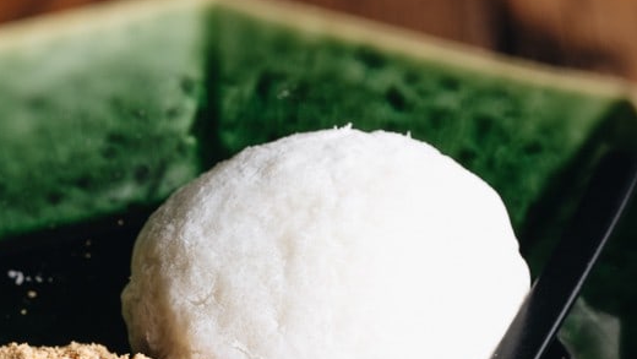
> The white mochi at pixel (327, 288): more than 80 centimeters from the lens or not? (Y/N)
N
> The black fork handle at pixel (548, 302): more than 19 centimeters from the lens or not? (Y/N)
Y
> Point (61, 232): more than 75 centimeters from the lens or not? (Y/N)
N
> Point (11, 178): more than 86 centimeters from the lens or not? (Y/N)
N
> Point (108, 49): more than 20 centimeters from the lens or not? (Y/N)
Y
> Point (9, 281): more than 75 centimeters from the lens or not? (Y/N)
N
